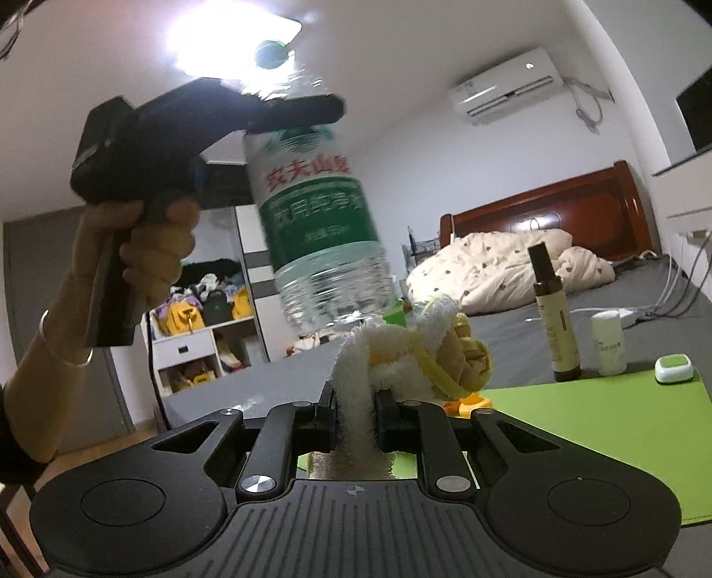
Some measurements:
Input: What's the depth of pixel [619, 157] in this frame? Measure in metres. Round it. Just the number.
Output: 1.4
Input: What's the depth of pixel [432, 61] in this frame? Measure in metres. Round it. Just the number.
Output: 1.7
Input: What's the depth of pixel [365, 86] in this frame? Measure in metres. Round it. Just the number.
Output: 1.8
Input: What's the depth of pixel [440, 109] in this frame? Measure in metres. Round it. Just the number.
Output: 2.0
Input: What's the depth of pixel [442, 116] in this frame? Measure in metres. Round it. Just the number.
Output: 2.0
